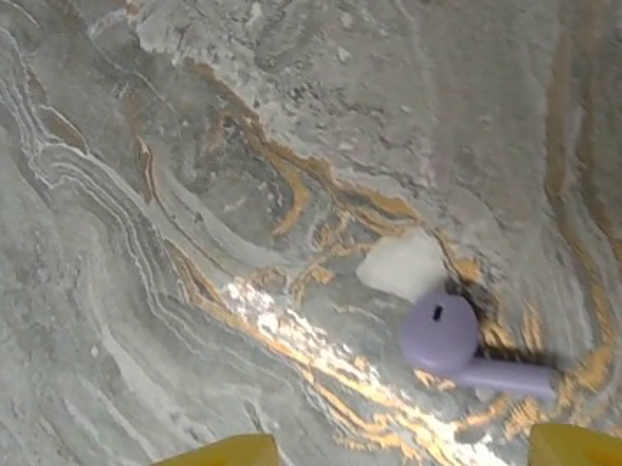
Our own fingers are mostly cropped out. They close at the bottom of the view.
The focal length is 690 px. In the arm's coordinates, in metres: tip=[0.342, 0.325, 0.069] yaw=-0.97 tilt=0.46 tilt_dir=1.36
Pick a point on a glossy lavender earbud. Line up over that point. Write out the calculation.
Glossy lavender earbud: pixel (440, 340)
Where the gripper would land: (471, 359)
Error right in the image ≈ -0.005 m
Error up in the image ≈ 0.003 m
Image right, in the arm's axes = (cos(yaw), sin(yaw)) = (cos(-0.97), sin(-0.97)) = (0.565, -0.825)
Image up, in the arm's axes = (-sin(yaw), cos(yaw)) = (0.825, 0.565)
Move = error right × image right + error up × image up = -0.005 × (0.565, -0.825) + 0.003 × (0.825, 0.565) = (0.000, 0.006) m
Goal = tip + move = (0.342, 0.325) + (0.000, 0.006) = (0.342, 0.331) m
Distance to move = √(0.000² + 0.006²) = 0.006 m
Lined up before the move (within 0.02 m)? 0.006 < 0.02, so yes
